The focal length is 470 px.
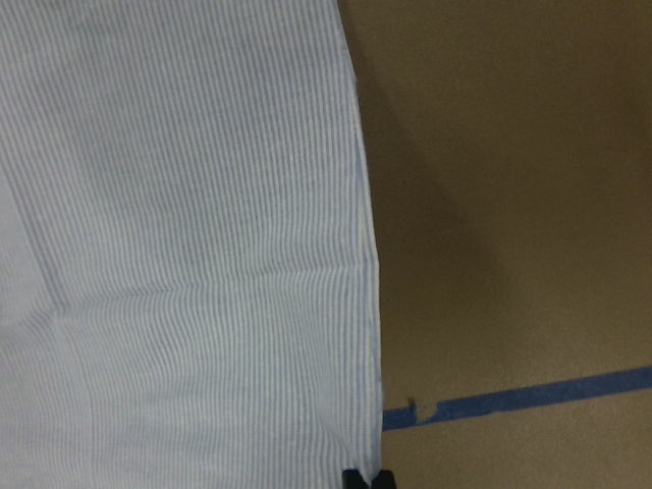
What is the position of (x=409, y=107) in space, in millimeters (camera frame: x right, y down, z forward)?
(32, -53, 185)

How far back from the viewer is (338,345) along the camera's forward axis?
0.186 m

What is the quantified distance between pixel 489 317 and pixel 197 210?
132 mm

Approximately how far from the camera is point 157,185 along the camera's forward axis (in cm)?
20.2

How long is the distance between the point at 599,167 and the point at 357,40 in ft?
0.346

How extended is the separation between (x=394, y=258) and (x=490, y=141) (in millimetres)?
60

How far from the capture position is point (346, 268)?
7.78 inches

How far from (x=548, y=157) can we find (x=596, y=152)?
18 millimetres

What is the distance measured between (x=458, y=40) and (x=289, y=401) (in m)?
0.167

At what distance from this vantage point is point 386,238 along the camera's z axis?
0.196 meters

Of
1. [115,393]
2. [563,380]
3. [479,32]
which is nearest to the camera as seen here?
[479,32]

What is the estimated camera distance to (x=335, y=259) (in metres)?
0.199

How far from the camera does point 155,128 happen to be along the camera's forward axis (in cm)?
19.7

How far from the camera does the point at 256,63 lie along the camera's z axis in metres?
0.187

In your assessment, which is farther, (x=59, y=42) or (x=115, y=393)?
(x=115, y=393)

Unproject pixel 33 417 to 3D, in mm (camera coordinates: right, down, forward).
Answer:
(-147, 87, 234)

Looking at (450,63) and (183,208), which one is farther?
(183,208)

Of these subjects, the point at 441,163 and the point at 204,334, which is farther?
the point at 204,334

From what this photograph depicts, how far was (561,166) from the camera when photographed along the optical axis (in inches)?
7.18

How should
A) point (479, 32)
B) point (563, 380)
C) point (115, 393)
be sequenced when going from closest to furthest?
point (479, 32)
point (563, 380)
point (115, 393)

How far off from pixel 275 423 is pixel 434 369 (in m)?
0.077

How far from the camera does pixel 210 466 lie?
22.7 cm

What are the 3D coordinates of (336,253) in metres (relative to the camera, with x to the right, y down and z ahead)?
(0.004, 0.004, 0.198)
